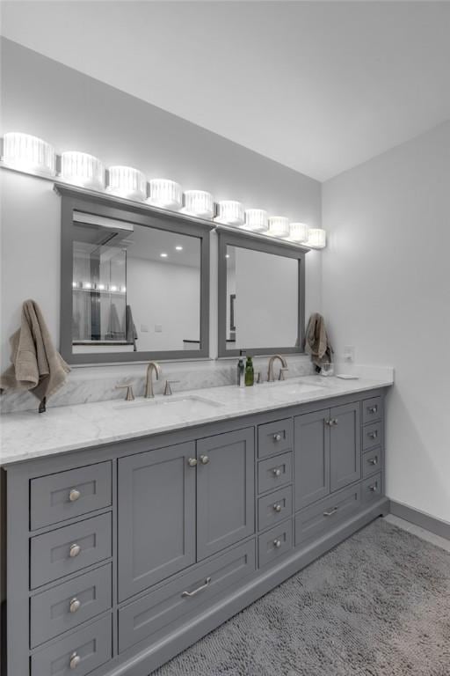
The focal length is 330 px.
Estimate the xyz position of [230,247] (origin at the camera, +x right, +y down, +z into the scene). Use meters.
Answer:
(0.04, -0.62, 2.27)

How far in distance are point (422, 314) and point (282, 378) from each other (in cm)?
103

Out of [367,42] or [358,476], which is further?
[358,476]

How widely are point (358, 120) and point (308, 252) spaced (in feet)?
3.13

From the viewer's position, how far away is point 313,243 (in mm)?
2725

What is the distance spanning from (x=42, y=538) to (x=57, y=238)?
4.15 feet

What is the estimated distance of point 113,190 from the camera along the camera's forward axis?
1729 mm

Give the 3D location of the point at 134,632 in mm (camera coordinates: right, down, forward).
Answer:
(-331, 1069, 1210)

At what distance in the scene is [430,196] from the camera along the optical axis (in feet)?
7.10

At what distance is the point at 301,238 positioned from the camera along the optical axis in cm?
260

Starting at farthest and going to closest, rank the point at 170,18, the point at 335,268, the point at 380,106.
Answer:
the point at 335,268, the point at 380,106, the point at 170,18

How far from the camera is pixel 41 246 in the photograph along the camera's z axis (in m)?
1.57

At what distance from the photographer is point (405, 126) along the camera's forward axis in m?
2.14

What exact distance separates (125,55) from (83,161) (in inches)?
21.6

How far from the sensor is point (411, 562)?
1.86m

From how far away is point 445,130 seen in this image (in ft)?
6.85

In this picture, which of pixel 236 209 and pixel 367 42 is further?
pixel 236 209

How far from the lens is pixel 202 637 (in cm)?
139

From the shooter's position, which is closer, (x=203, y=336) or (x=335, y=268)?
(x=203, y=336)

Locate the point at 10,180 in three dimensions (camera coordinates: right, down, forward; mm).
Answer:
(-957, -701, 1487)

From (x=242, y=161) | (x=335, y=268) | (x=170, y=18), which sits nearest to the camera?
(x=170, y=18)

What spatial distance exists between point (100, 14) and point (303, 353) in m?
2.29

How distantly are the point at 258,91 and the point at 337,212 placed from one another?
1.22 meters
